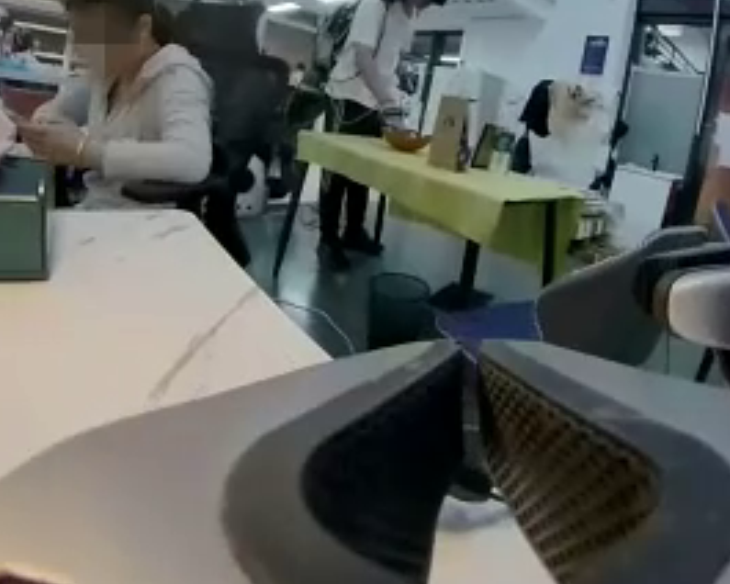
depth of pixel <681, 50>	2.92 m
pixel <480, 42> range from camera	4.67 m
pixel <582, 298> z-depth	0.67 m
z offset pixel <279, 9> from pixel <615, 185>	2.05 m
